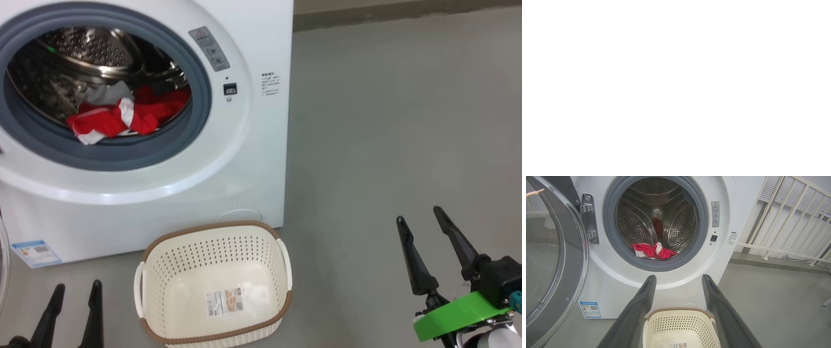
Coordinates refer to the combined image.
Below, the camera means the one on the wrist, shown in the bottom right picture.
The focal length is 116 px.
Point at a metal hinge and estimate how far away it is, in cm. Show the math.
Location: (588, 219)
Endpoints: (583, 193), (589, 240)
Span in the image = √((589 - 583)² + (240 - 193)²) = 47 px
Real span ≈ 12.5 cm
Distance from the camera = focal length · real span / span in the image = 116 · 12.5 / 47 = 30.9 cm
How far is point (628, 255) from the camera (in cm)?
41.7
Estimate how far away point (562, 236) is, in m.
0.215
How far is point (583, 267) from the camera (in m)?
0.221
